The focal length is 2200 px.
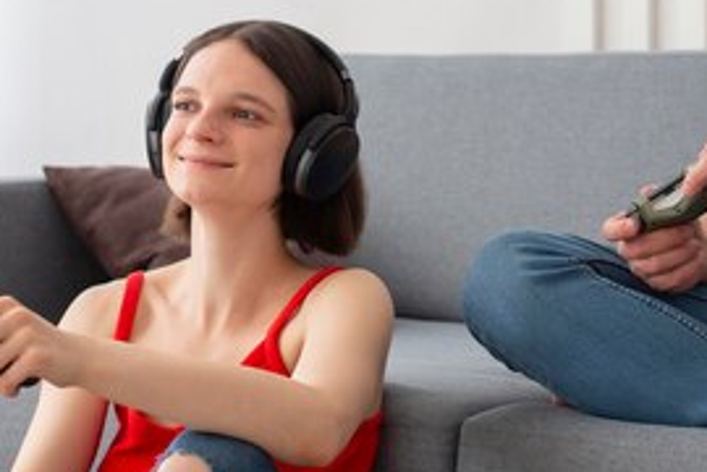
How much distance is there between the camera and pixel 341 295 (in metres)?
2.05

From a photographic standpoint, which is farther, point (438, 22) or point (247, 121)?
point (438, 22)

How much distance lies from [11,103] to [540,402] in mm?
2320

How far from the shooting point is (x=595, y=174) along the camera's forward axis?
2.81 m

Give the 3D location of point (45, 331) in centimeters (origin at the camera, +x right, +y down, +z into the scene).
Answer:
(-25, 8, 178)

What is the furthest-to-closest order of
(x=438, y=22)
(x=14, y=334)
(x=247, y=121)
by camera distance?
1. (x=438, y=22)
2. (x=247, y=121)
3. (x=14, y=334)

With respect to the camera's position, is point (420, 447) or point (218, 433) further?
point (420, 447)

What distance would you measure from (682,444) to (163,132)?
0.58 metres

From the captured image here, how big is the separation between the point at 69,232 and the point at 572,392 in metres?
1.01

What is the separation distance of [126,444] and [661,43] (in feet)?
4.46

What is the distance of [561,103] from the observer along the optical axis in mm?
2850

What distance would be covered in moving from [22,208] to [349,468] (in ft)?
2.89

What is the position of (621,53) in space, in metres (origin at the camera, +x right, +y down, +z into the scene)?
(0.35, -0.23, 2.82)

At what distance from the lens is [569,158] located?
283 centimetres

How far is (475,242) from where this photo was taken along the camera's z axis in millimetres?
2901

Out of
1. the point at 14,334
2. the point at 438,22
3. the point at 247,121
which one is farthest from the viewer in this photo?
the point at 438,22

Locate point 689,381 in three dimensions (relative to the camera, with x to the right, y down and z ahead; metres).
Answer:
(0.32, 0.14, 2.05)

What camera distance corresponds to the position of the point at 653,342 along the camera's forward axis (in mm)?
2086

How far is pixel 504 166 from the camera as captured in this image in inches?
114

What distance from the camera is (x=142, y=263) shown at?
9.29ft

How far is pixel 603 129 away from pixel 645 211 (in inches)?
26.9

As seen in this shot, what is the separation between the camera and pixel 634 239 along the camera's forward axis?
2.16m
